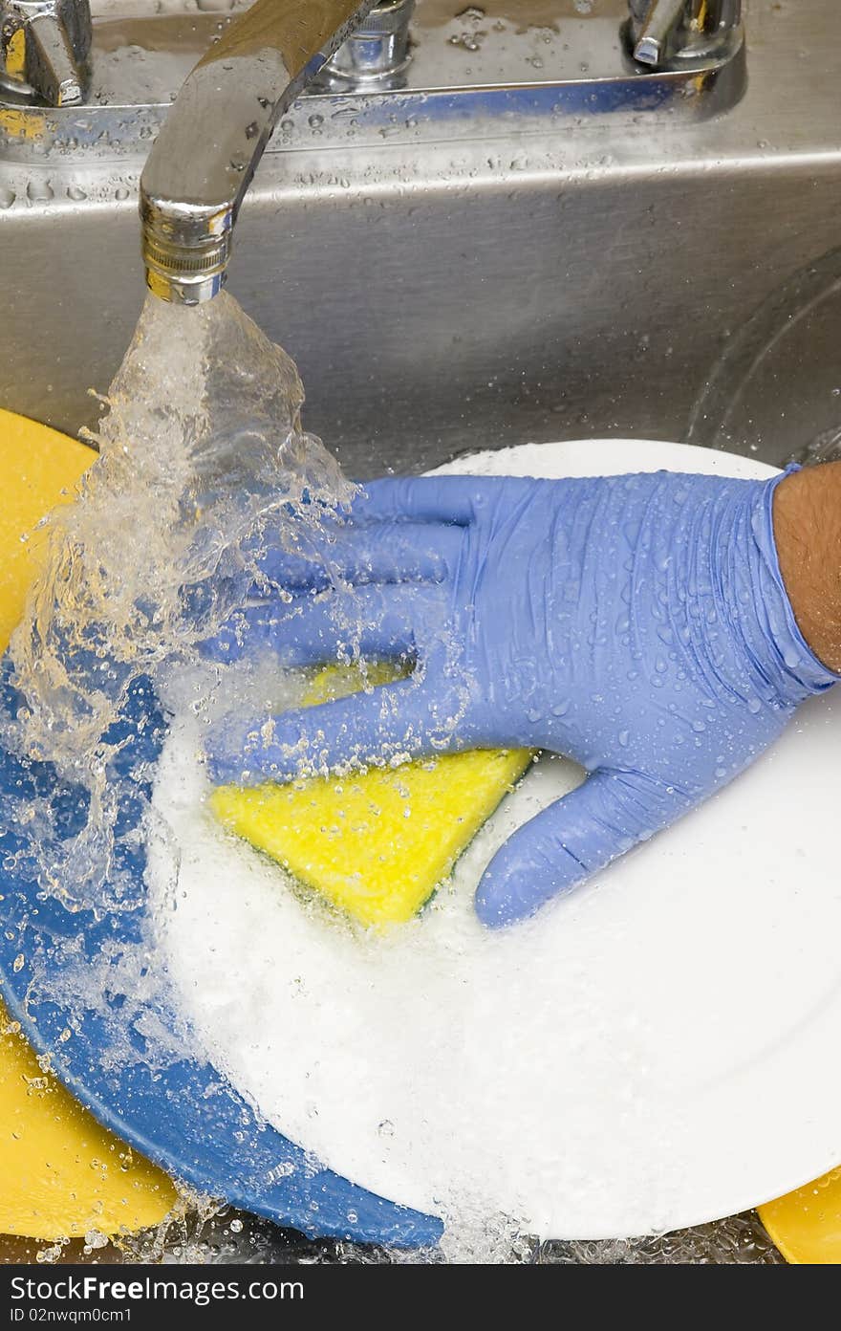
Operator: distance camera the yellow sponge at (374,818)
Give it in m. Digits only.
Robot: 0.700
